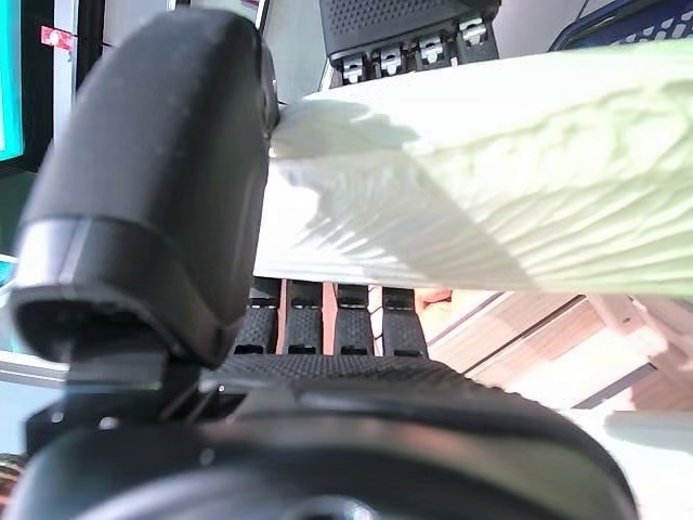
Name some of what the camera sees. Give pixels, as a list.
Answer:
- white stalk (487, 218)

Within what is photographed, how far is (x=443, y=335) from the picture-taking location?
0.41 m

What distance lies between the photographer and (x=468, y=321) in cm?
39.9

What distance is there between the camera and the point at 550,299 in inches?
15.14
